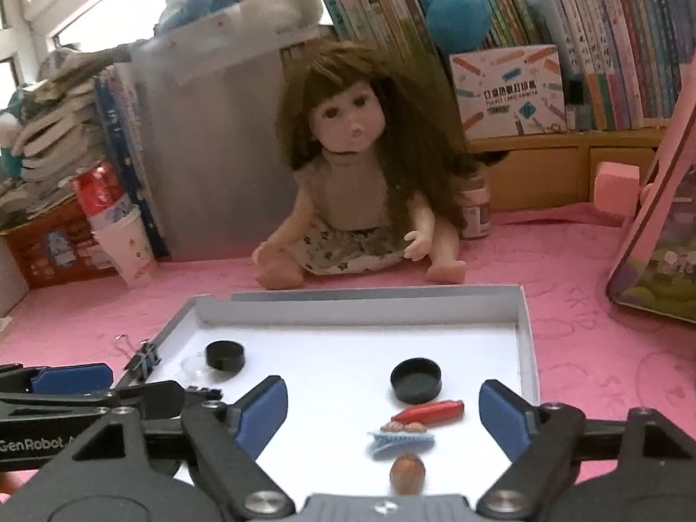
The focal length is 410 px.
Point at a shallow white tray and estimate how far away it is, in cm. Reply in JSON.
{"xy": [335, 345], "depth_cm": 32.5}
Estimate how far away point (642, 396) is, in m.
0.224
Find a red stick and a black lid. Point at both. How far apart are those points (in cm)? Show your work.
Red stick: pixel (436, 412), depth ≈ 24.2 cm
Black lid: pixel (414, 380), depth ≈ 27.1 cm
Difference in the image plane ≈ 1.8 cm
Depth difference = 27.1 - 24.2 = 2.9 cm
Distance = √(difference in the image plane² + depth difference²) = √(1.8² + 2.9²) = 3.4 cm
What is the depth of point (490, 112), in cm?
40.7
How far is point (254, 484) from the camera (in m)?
0.060
